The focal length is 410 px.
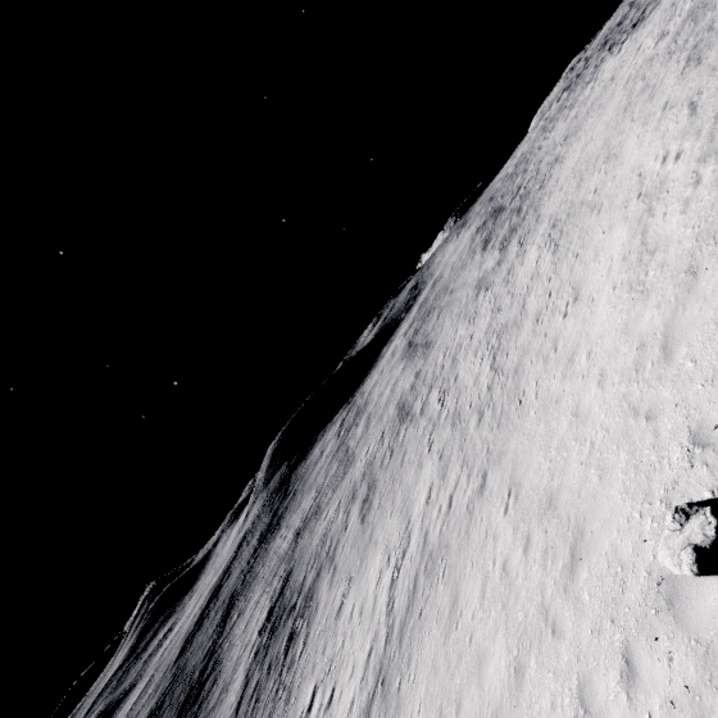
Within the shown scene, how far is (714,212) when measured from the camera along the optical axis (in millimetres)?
8297

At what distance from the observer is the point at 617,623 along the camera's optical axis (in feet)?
20.0

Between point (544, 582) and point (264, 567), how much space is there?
168 ft

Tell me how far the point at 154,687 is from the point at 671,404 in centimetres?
8375

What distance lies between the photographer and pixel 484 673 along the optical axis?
363 inches

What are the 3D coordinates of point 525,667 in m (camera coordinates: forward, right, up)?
(7.89, 3.27, -6.07)

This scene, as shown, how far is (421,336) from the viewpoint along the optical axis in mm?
46110

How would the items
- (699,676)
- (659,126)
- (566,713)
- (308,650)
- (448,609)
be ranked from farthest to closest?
(308,650) > (659,126) > (448,609) > (566,713) > (699,676)

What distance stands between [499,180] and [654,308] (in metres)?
79.6

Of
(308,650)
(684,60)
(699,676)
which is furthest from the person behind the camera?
(308,650)

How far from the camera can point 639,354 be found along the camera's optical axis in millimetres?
8577

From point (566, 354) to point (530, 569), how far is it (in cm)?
622

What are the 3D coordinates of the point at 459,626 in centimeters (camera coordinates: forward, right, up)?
(1137, 286, -758)

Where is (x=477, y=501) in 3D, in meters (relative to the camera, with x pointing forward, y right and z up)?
(13.89, 4.05, -4.89)

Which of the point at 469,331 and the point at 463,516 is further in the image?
the point at 469,331

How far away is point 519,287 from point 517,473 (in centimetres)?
1234

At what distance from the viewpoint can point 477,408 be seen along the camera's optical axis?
18.5 meters

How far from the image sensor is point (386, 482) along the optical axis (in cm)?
2795

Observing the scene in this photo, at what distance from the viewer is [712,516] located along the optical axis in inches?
202

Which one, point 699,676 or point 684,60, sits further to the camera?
point 684,60

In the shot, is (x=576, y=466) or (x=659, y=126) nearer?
(x=576, y=466)

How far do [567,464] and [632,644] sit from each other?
4.25m

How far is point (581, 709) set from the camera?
20.0ft
